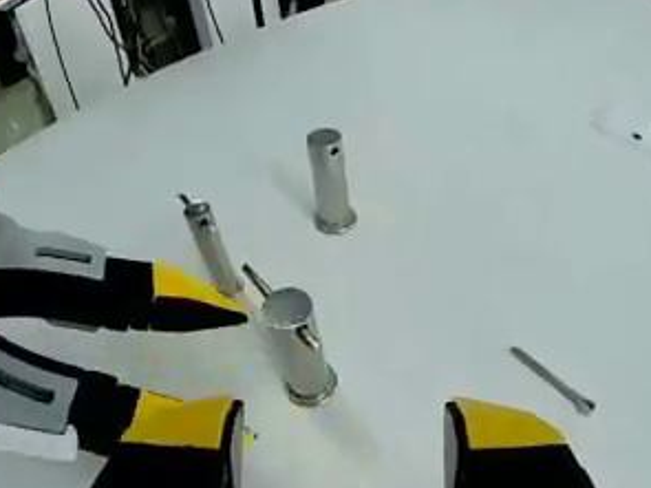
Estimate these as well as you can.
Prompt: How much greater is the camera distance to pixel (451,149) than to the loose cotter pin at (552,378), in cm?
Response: 14.0 cm.

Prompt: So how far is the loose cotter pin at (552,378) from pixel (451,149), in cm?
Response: 19.9 cm.

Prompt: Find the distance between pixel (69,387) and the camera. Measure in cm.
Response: 13.9 cm.

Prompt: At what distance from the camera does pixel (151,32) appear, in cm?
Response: 217.2 cm.

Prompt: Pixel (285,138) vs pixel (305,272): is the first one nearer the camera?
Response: No.

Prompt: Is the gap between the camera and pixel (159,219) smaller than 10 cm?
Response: No.

